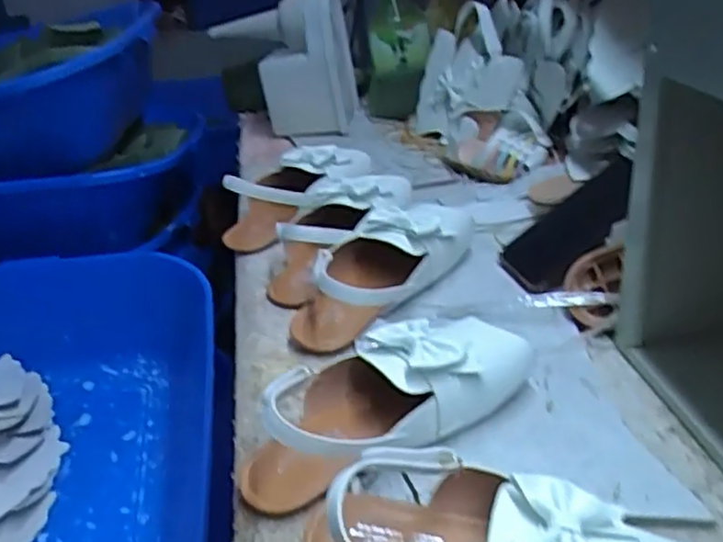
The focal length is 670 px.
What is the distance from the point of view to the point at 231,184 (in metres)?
0.696

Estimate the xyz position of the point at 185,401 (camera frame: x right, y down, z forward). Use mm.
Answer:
(-257, 191, 985)

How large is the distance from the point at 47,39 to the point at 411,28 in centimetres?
56.9

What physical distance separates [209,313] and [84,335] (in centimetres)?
22.1

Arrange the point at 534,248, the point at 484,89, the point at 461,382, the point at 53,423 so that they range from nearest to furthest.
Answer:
1. the point at 461,382
2. the point at 534,248
3. the point at 484,89
4. the point at 53,423

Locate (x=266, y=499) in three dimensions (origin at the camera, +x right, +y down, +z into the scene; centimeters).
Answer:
(-5.8, 13.9, 41.1)

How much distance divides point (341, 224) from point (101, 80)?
1.942 ft

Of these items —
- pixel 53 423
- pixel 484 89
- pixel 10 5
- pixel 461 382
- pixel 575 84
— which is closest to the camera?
pixel 461 382

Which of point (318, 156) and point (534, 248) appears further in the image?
point (318, 156)

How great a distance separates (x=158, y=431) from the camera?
0.942 metres

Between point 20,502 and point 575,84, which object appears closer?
point 575,84

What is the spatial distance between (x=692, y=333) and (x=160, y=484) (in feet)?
2.296

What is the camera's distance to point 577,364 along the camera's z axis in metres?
0.506

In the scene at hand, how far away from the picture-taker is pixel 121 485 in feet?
2.916

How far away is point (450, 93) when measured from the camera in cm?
87.8

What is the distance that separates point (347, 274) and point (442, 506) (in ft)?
0.684

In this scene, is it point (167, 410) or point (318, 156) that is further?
point (167, 410)

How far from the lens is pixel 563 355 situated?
51.3 cm

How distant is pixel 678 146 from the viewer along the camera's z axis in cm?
40.5

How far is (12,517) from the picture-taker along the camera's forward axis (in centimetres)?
81.5

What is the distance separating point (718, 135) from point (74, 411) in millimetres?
894

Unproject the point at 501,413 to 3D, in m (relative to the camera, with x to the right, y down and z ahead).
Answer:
(0.095, 0.097, 0.455)

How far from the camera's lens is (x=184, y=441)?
93.4cm
